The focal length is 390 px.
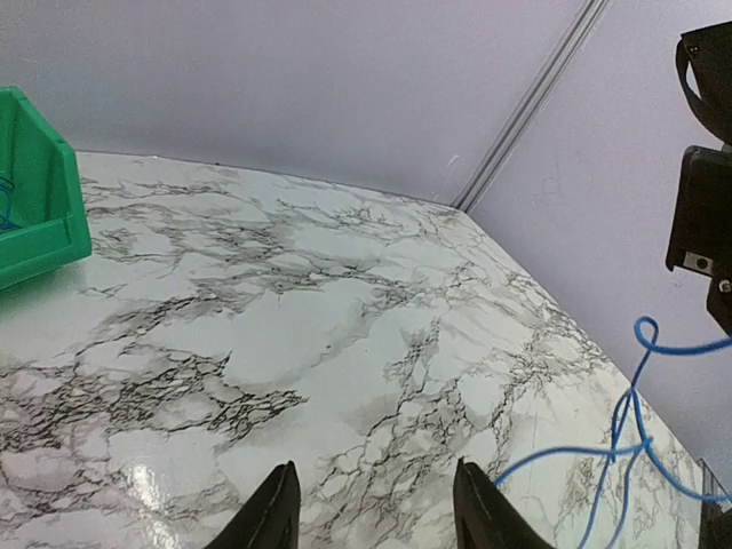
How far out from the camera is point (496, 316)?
1.550 ft

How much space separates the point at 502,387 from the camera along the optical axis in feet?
1.167

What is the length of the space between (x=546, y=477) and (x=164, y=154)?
532 mm

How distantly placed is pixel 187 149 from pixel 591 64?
0.750m

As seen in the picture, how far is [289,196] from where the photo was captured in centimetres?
45.3

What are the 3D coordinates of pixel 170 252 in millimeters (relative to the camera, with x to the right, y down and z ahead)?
(-161, -24, 278)

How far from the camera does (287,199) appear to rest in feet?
1.446

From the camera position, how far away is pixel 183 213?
1.060ft

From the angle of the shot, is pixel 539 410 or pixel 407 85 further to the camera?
pixel 407 85

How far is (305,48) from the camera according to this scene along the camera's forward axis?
1.342 ft

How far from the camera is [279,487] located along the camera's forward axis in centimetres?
7.7

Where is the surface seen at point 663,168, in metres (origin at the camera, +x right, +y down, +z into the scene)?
(0.518, -0.203, 0.533)

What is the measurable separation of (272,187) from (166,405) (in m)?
0.322

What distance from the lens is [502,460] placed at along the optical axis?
0.275 metres

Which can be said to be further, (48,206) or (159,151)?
(159,151)

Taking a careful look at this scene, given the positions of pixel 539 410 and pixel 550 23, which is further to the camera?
pixel 550 23

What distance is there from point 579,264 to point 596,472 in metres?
0.449
